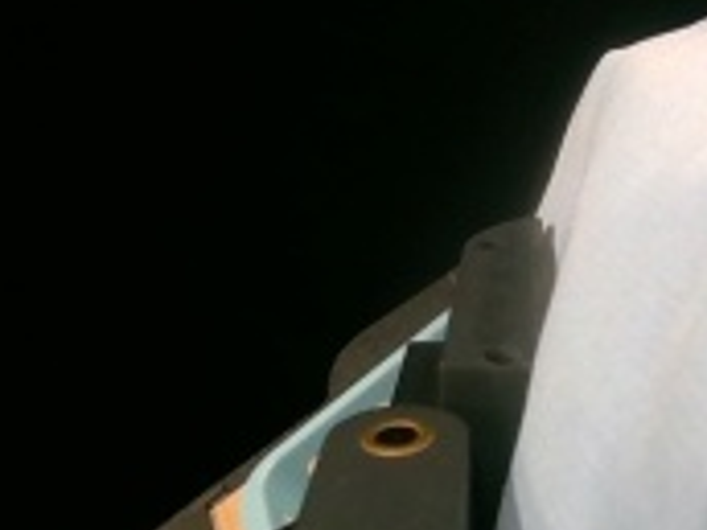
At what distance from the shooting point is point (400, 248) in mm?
1244

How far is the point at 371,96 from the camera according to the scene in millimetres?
1122

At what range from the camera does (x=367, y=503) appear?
67 mm

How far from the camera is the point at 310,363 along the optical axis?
1326 millimetres

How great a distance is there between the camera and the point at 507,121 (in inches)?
45.53

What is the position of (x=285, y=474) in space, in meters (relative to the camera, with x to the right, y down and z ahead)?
(-0.022, 0.074, 0.331)

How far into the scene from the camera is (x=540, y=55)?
111.2 centimetres

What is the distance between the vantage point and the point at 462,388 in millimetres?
82

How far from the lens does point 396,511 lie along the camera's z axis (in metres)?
0.066

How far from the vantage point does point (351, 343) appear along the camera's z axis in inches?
51.60
